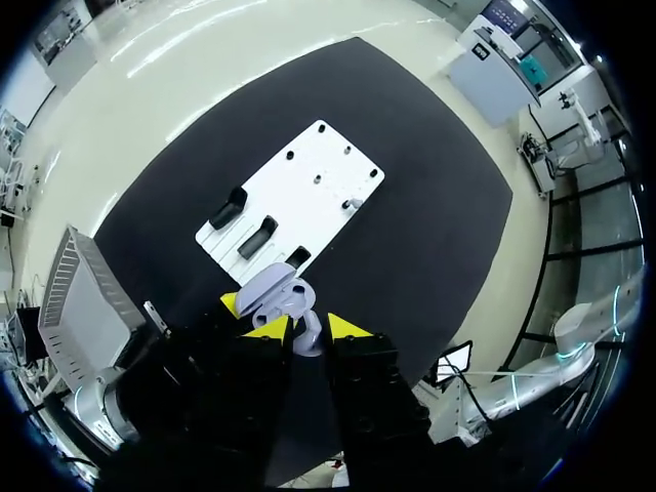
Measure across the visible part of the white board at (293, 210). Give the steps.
Actual size ≈ 15.8 cm
Endpoints: (257, 172), (326, 245)
Size in pixels = √((326 - 257)² + (245 - 172)²) = 100 px
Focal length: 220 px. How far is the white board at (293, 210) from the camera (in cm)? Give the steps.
Depth = focal length · actual size / size in pixels = 220 · 15.8 / 100 = 34.8 cm
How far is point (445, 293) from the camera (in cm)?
35.6
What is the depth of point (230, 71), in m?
0.455
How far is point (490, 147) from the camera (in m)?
1.206
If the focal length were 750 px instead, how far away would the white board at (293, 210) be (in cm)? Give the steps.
Depth = focal length · actual size / size in pixels = 750 · 15.8 / 100 = 118.5 cm
